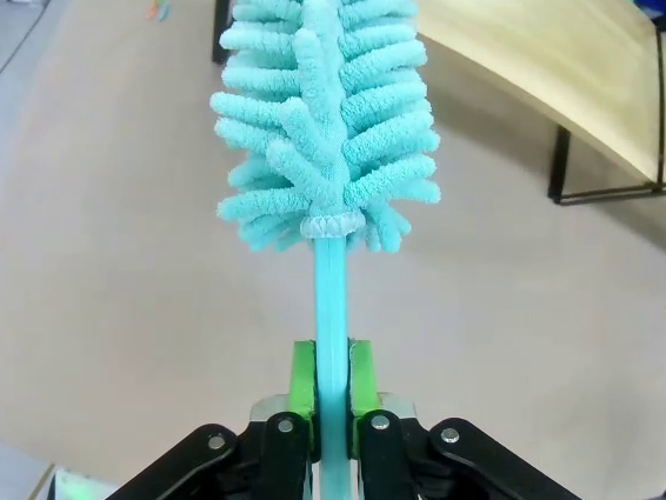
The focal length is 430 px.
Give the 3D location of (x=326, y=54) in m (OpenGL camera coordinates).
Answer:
(-0.002, 0.053, -0.107)

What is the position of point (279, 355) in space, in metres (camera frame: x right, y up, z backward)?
(-0.050, -0.099, -0.391)

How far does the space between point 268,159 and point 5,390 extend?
40.9 cm

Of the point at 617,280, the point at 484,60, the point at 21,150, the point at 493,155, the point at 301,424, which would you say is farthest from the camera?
the point at 617,280

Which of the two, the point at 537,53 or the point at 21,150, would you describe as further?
the point at 21,150

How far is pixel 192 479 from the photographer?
83mm

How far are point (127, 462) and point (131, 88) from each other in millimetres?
362

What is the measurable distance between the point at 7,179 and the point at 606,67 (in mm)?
557

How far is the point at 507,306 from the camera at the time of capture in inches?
17.96

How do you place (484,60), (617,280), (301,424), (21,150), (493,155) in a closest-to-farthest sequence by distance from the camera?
(301,424)
(484,60)
(21,150)
(493,155)
(617,280)

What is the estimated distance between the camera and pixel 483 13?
26.1 cm

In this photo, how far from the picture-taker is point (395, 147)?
11.7cm

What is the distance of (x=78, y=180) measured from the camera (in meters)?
0.338

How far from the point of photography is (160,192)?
360 millimetres

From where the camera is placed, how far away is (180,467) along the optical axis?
8.4 centimetres

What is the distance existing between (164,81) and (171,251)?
15.9cm

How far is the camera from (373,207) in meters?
0.124

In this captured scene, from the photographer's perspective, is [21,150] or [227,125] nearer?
[227,125]

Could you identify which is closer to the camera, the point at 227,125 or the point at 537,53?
the point at 227,125

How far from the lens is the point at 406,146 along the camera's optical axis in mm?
118

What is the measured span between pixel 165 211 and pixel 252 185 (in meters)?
0.272

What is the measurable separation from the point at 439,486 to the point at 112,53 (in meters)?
0.423

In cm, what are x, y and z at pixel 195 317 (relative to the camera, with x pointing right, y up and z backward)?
(-12.4, -6.0, -37.1)
